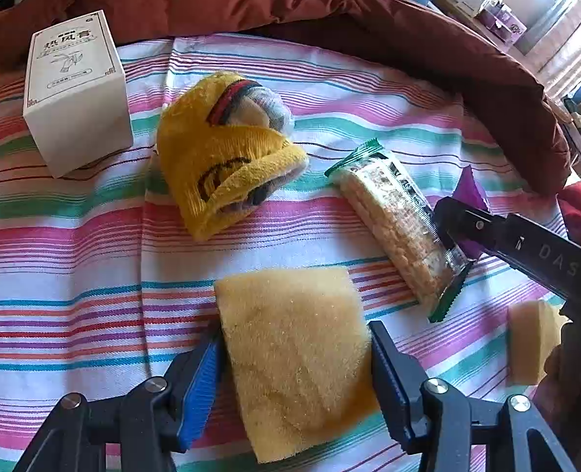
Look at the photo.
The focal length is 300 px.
What's the depth of the spot at x=427, y=261 in this frame?
A: 0.154 metres B: 0.462 metres C: 0.267 metres
A
farther from camera: the sponge @ x=297, y=360 than the spot at x=433, y=135?
A: Yes B: No
B
What's nearer the camera in this picture, the spot at x=452, y=80 or the spot at x=296, y=25?
A: the spot at x=296, y=25 B: the spot at x=452, y=80
A
Please verify whether the lens is less than 0.3 metres from the spot at x=271, y=139.
A: Yes B: No
A
How far off is the spot at x=251, y=258 from whoever took this picture?
A: 0.233 metres B: 0.139 metres
B
The spot at x=139, y=227: less than 0.22 metres from camera?
A: No B: Yes
B
